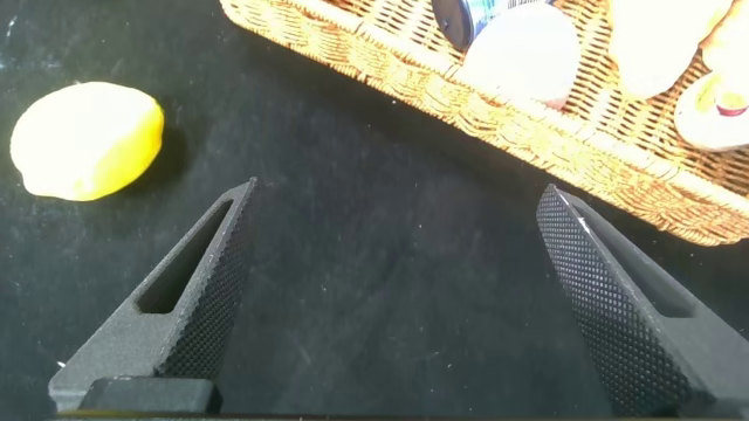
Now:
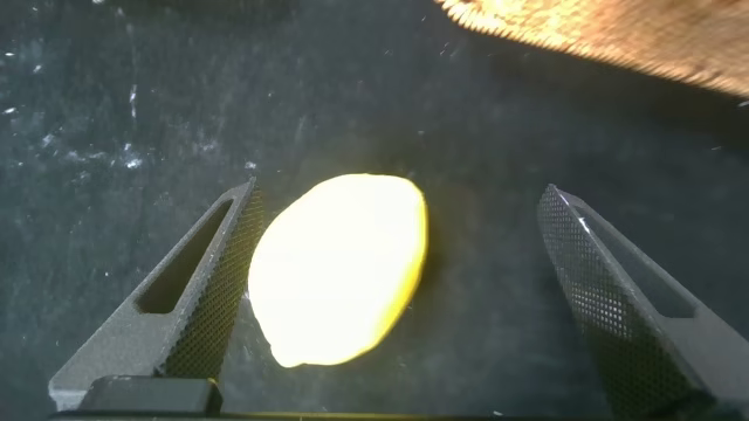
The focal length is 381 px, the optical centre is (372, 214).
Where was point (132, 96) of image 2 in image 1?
[11, 24]
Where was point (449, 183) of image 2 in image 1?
[201, 116]
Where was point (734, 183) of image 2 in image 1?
[376, 147]
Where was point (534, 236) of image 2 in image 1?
[246, 160]
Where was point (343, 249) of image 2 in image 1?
[85, 119]
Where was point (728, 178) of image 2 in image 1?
[373, 143]
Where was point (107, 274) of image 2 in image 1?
out of view
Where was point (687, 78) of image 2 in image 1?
[357, 77]
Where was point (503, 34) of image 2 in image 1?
[254, 31]
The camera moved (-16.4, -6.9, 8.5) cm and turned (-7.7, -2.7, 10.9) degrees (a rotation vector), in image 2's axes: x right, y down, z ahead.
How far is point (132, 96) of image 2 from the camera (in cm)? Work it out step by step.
Same point in image 1: (11, 24)
Lens distortion: small
With the camera's turn undone = (11, 24) rotated by (7.7, 2.7, -10.9) degrees = (-12, 40)
Shift in x = -12 - 132 = -144 px
Pixels from centre = -12 - 372 = -384 px
Depth = (focal length × move right - pixels from centre × move ahead) / shift = (381 × (-16.4) - (-384) × 8.5) / (-144) = (-6248.4 - (-3264)) / (-144) = -2984.4 / (-144) = 20.7 cm
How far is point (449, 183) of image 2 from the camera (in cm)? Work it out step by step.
Same point in image 1: (201, 116)
Lens distortion: small
With the camera's turn undone = (201, 116) rotated by (7.7, 2.7, -10.9) degrees = (196, 96)
Shift in x = 196 - 449 = -253 px
Pixels from centre = 196 - 372 = -176 px
Depth = (focal length × move right - pixels from centre × move ahead) / shift = (381 × (-16.4) - (-176) × 8.5) / (-253) = (-6248.4 - (-1496)) / (-253) = -4752.4 / (-253) = 18.8 cm
